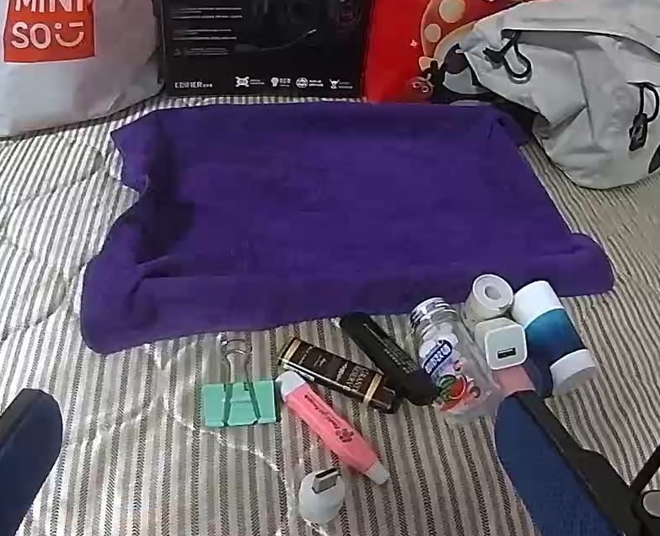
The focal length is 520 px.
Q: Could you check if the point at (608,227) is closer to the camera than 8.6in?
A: no
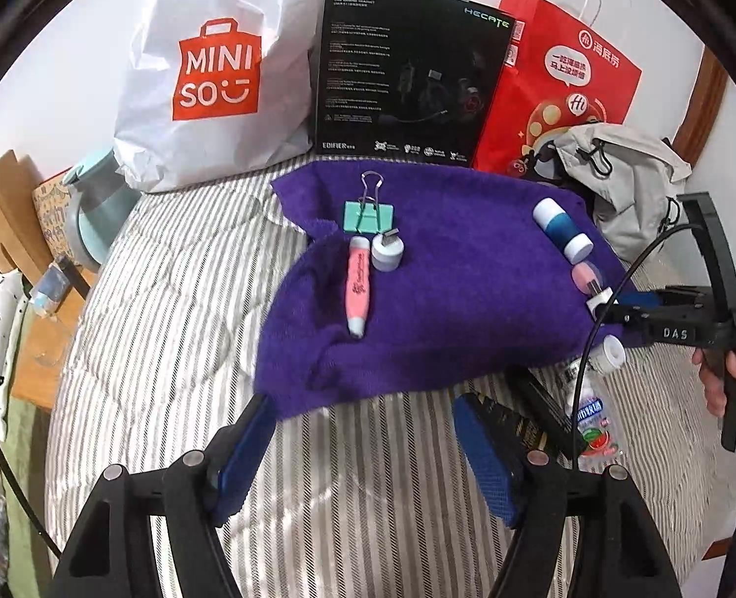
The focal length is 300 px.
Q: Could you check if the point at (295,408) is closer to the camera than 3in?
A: no
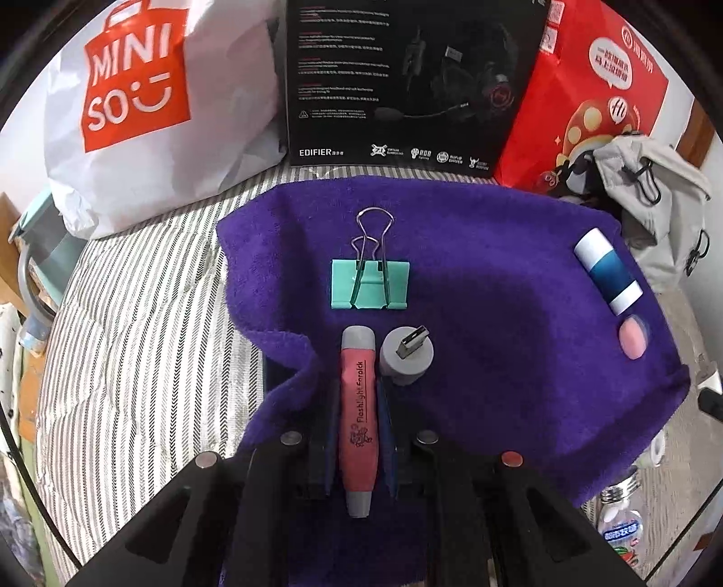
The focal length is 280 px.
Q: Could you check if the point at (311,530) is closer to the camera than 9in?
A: yes
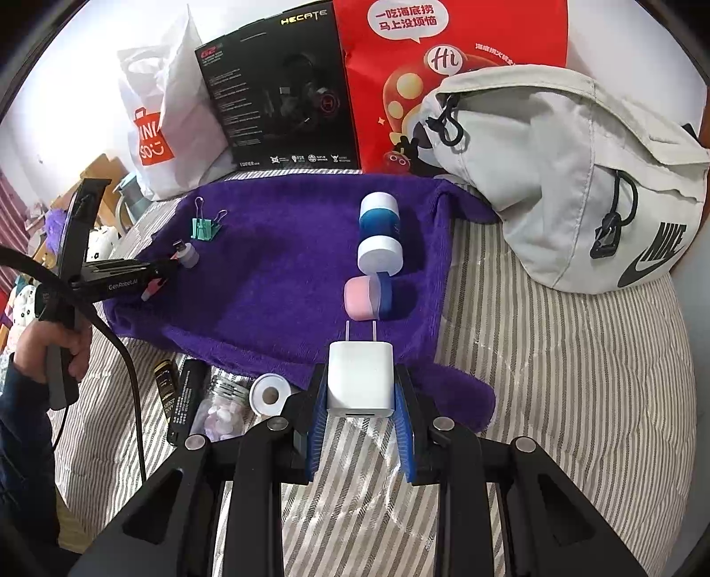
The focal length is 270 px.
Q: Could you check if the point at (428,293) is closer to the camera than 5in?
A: no
